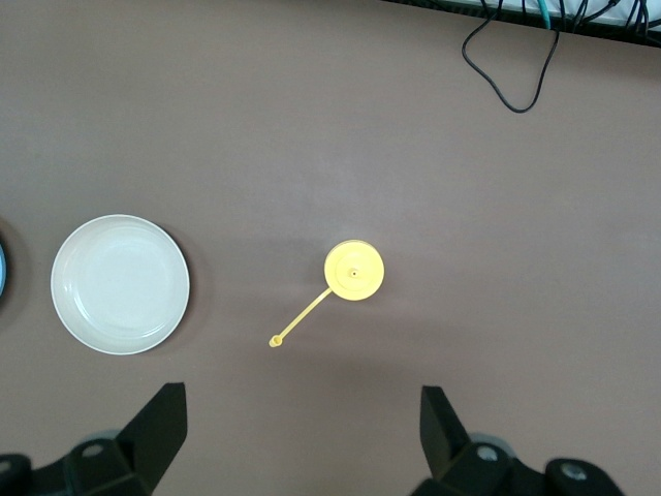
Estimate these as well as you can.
I need the actual distance from the spot at (174,428) to the spot at (451,71), not the on-screen one. I need it in centimetres.
57.8 centimeters.
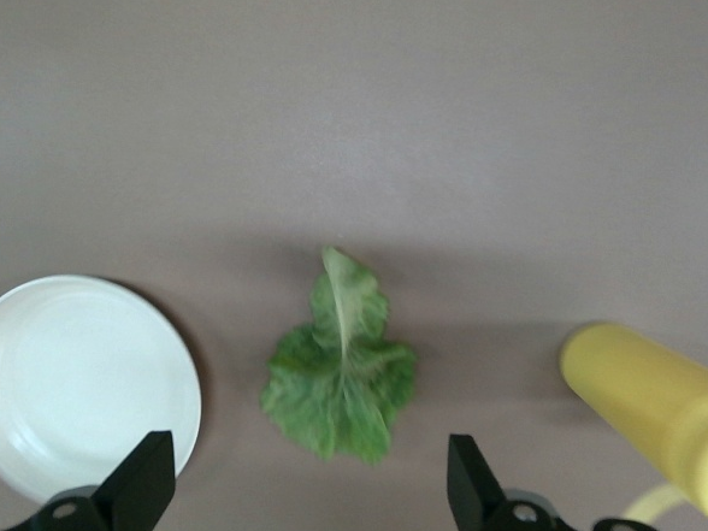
I need the actual distance from the spot at (347,27) to the spot at (602,186), not the on-screen one. I need it in centimetres.
22.3 centimeters.
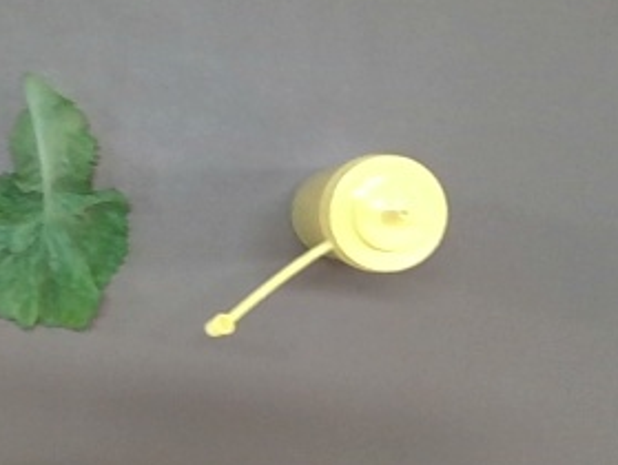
I need the actual distance from the spot at (213,158) to the spot at (16,313), not the on-screen one. I need it in centimetres.
17.8 centimeters.
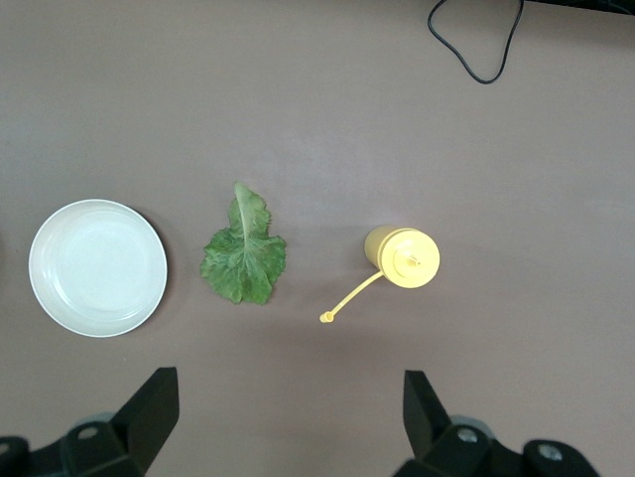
I need the actual distance from the spot at (185,99) to the spot at (523,82), not the on-screen one. I need it in centimetres.
49.0 centimeters.
